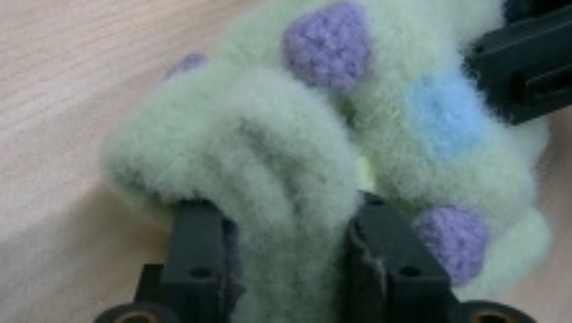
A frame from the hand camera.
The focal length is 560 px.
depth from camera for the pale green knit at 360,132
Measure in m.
0.097 m
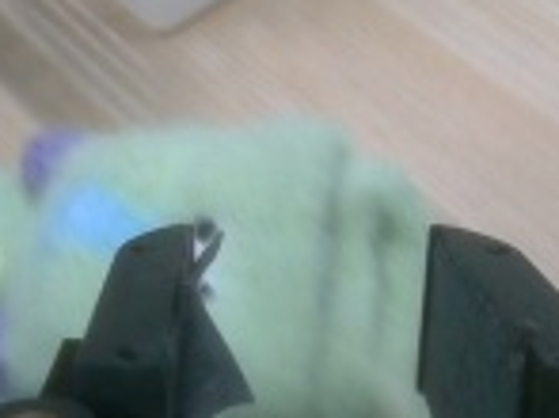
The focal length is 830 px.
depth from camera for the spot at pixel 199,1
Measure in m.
0.237 m
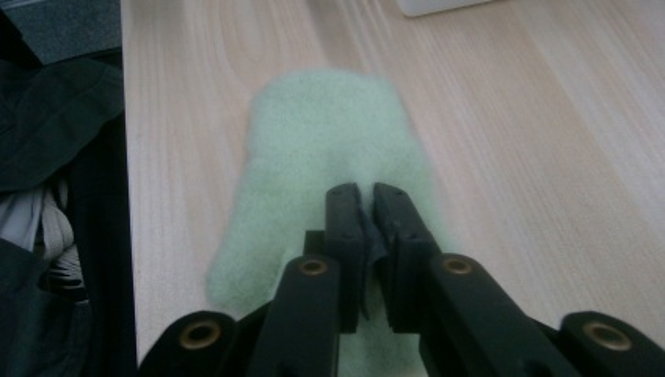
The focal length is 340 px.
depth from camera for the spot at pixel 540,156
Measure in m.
0.140 m
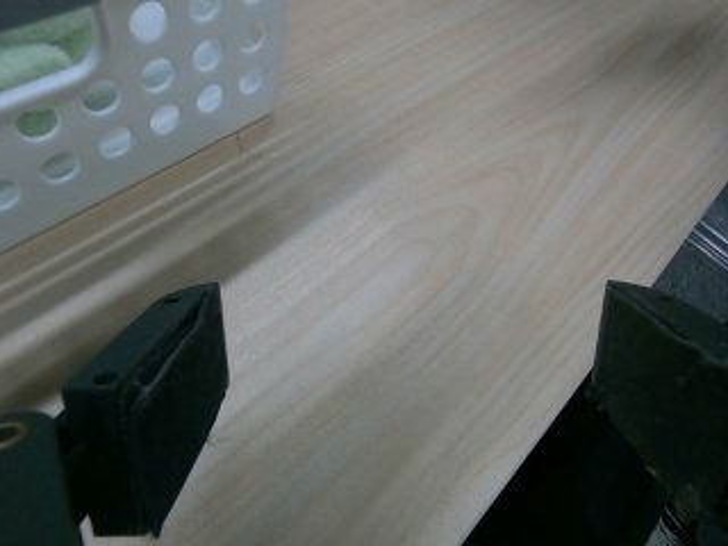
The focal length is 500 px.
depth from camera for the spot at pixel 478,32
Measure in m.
0.228 m
